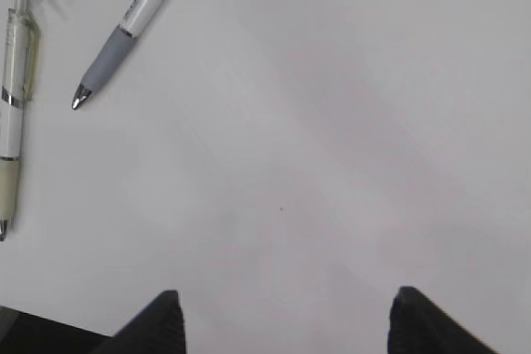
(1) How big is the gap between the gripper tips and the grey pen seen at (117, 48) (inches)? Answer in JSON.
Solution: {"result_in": 7.7}
